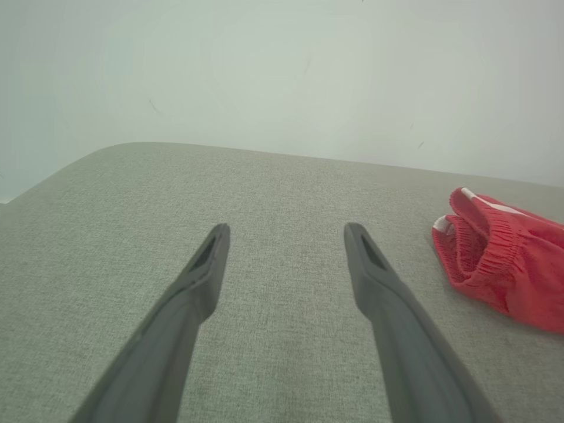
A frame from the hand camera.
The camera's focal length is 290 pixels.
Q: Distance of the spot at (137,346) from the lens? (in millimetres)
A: 59 mm
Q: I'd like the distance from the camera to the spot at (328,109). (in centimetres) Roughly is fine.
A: 61 cm
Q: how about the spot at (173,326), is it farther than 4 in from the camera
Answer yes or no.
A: no
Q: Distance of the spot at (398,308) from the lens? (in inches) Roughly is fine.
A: 3 in
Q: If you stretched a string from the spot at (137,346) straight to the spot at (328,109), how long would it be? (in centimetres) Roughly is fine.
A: 62 cm
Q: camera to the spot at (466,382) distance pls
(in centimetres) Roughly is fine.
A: 5 cm
